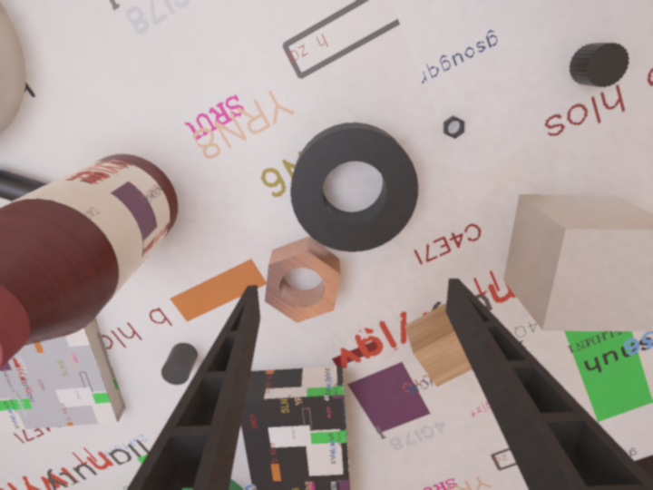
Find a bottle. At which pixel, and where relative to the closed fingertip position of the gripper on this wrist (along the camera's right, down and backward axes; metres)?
(77, 246), offset (-0.094, -0.018, -0.003)

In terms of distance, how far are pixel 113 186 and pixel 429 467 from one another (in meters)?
0.28

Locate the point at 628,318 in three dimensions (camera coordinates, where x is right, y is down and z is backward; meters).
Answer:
(0.143, 0.034, -0.216)

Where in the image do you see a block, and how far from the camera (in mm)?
[582,262], 204 mm

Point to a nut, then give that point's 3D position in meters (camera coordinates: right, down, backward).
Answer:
(302, 298), at (-0.014, 0.031, -0.258)

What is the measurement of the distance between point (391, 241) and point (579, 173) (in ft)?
0.34

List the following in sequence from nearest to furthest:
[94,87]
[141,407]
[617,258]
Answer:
[617,258]
[94,87]
[141,407]

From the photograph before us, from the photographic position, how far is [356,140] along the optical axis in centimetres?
21.5

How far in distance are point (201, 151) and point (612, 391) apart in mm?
296

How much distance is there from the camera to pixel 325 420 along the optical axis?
10.69 inches

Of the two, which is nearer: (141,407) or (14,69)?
(14,69)

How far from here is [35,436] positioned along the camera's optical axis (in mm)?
313

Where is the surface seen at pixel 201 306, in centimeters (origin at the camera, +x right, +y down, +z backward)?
(-7.4, 3.7, -27.3)

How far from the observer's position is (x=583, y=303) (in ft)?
0.70

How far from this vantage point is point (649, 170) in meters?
0.24

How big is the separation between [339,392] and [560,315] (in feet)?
0.41

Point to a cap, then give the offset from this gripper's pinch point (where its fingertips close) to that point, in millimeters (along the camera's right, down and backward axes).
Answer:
(180, 364), offset (-94, 51, -111)

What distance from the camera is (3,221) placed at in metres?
0.15

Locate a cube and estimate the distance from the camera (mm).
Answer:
(437, 347), 251 mm

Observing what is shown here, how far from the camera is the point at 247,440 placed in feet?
0.91

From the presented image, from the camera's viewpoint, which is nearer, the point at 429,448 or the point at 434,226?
the point at 434,226

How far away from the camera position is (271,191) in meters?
0.24
